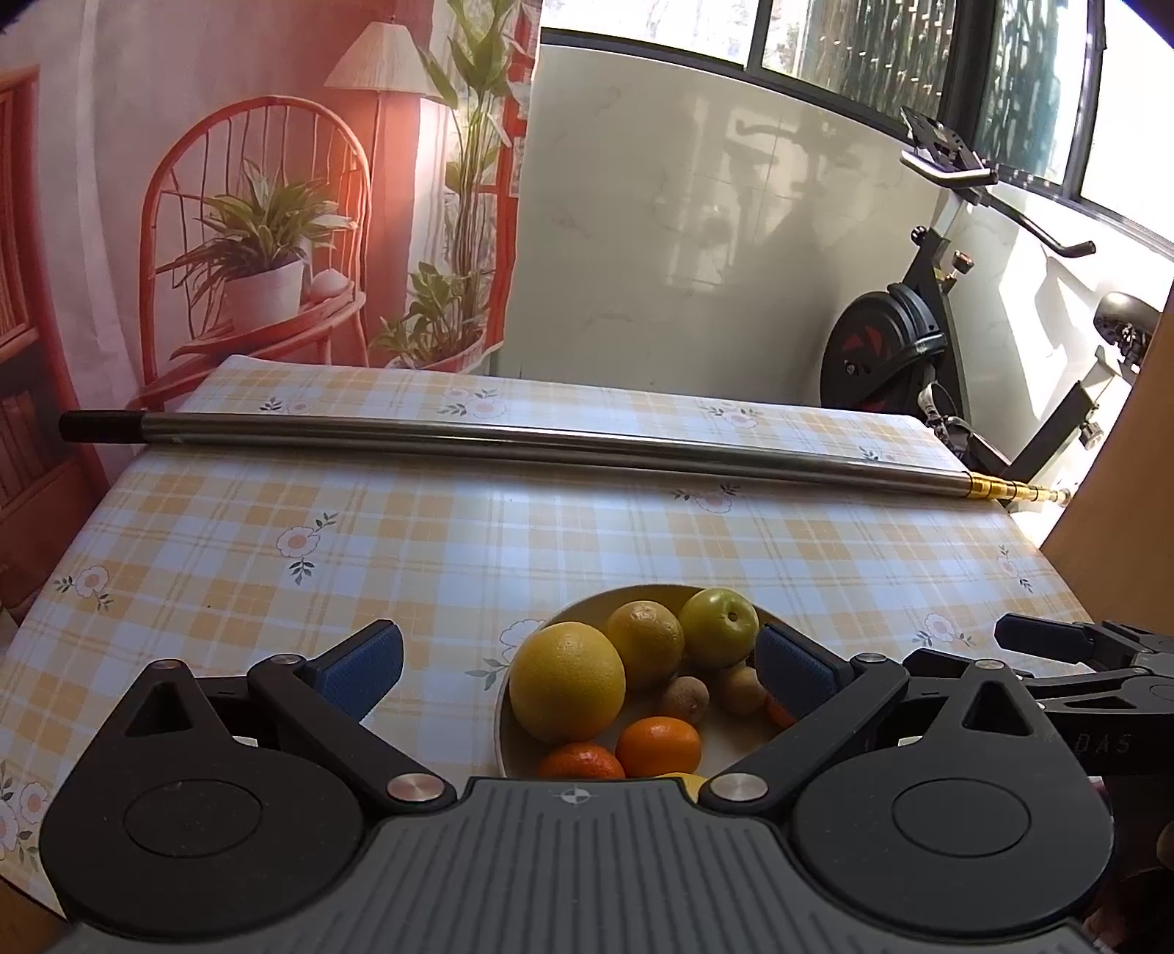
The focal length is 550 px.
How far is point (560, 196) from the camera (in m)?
1.26
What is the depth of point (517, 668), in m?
0.24
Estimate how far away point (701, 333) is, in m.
1.55
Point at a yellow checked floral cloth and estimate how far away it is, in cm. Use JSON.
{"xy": [221, 561], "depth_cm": 31.2}
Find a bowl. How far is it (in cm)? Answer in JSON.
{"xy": [727, 737], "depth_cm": 26.8}
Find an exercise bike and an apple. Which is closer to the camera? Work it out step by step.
Exercise bike: pixel (890, 356), depth ≈ 117.1 cm
Apple: pixel (719, 621), depth ≈ 28.4 cm
Depths: 28.4 < 117.1
Closer to the camera: apple
